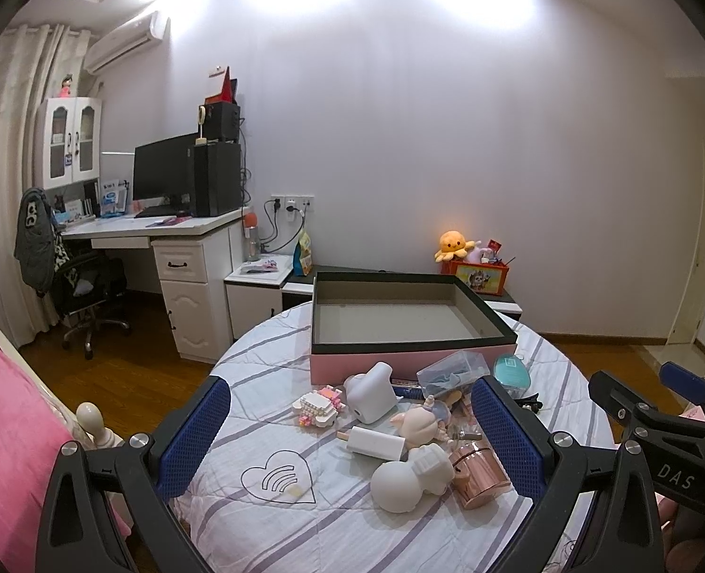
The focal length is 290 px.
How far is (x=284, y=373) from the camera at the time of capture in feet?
1.16

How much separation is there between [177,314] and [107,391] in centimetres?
59.8

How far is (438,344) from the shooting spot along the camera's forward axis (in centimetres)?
34.1

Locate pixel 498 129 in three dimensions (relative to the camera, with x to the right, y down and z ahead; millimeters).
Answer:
(798, -863, 1279)

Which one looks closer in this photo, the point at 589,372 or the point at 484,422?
the point at 484,422

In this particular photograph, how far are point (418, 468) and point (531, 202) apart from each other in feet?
5.52

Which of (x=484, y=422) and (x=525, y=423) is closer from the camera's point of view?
(x=525, y=423)

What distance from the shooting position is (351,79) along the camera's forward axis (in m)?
1.26

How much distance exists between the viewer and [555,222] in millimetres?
1424

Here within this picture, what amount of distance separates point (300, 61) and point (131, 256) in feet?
6.02

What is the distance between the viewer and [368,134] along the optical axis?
1.38m

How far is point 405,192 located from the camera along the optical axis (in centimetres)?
147.6

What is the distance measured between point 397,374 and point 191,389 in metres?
1.25

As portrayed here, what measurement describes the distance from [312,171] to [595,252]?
1887 millimetres

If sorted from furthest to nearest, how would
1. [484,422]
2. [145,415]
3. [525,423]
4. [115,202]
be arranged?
[115,202] → [145,415] → [484,422] → [525,423]

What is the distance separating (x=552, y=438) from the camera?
0.200 feet

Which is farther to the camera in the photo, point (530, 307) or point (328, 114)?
point (530, 307)

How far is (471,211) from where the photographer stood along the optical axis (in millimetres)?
1475

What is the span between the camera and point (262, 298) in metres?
1.36

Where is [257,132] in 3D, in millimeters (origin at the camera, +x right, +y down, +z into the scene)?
(-527, -863, 1409)

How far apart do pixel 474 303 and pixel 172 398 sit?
133.1 centimetres

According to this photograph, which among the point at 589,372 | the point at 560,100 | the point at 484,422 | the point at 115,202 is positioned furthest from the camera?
the point at 115,202

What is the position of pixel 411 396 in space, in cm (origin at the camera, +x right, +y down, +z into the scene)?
(7.0, 13.0, 32.6)
